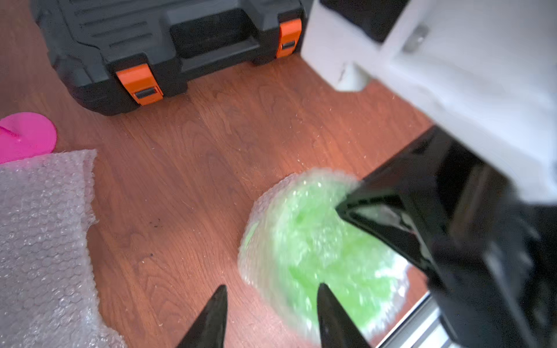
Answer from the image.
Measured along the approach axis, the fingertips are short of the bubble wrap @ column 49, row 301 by 75mm.
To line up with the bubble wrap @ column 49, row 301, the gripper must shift left.
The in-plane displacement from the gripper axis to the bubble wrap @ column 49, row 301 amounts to 254mm to the left and 127mm down.
